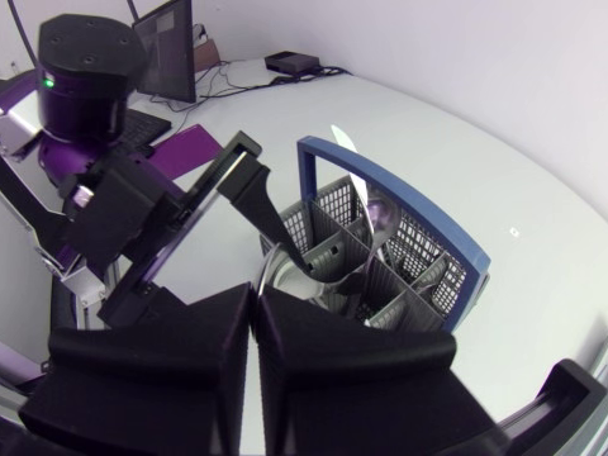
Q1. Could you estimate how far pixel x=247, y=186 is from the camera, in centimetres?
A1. 16.6cm

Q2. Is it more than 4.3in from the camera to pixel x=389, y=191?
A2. yes

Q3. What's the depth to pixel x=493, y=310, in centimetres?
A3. 33.2cm

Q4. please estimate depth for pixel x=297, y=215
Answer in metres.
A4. 0.362m

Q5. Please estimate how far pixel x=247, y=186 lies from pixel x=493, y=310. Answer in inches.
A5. 14.8in

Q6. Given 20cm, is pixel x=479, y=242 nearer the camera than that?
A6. no

